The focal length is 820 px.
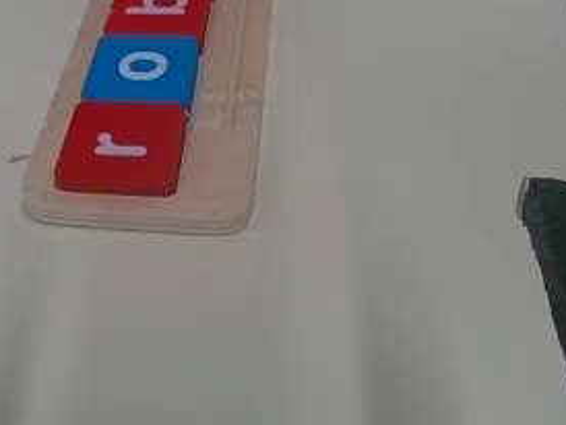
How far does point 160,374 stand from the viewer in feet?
0.577

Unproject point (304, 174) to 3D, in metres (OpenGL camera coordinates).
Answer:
(0.005, 0.010, -0.216)

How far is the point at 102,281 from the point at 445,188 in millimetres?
89

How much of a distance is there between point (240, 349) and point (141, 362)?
0.071 feet

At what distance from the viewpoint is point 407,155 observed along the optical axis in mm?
221

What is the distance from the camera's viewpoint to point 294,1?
26.9 cm

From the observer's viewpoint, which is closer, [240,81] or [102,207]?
[102,207]

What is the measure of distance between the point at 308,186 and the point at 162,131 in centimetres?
4.1

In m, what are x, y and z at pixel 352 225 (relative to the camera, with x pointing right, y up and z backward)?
(0.016, -0.003, -0.205)

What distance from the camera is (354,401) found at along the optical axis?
6.83 inches

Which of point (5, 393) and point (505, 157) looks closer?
point (5, 393)

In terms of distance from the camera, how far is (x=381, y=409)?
0.567ft

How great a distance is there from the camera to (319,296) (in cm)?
19.1

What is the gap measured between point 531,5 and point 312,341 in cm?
14.8

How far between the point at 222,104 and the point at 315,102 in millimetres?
27

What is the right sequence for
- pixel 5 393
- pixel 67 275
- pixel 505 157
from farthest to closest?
pixel 505 157, pixel 67 275, pixel 5 393

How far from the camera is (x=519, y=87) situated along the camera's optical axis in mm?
241

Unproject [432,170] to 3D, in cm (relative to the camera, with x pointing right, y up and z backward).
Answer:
(3.8, 1.1, -21.8)

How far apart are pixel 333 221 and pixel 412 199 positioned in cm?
2.1

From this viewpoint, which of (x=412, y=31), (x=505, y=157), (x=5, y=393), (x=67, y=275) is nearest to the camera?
(x=5, y=393)

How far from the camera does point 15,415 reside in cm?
16.8

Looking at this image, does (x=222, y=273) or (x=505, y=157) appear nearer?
(x=222, y=273)

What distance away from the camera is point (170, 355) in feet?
0.586
